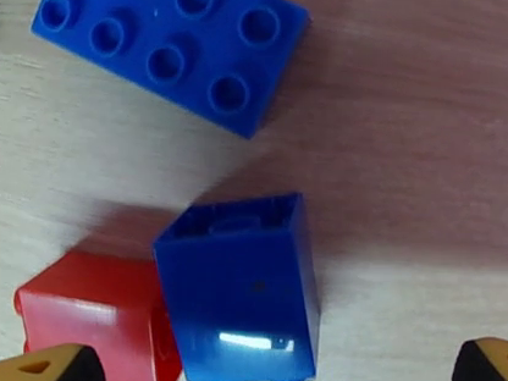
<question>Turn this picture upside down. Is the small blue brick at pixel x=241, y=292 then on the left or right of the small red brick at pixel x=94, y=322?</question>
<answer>Left</answer>
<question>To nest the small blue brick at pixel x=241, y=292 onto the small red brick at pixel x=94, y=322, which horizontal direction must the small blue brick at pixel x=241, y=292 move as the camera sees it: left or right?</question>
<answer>Left</answer>
